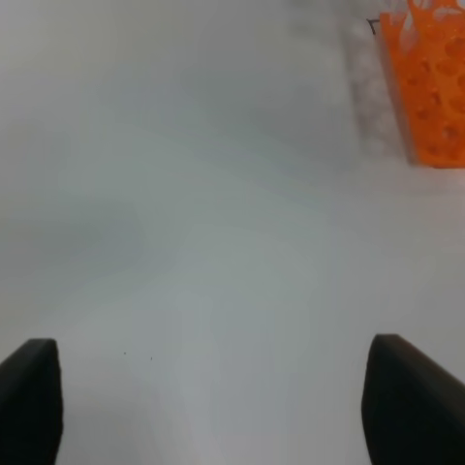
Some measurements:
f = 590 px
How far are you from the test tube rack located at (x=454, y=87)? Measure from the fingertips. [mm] I'd put it at 379 mm.
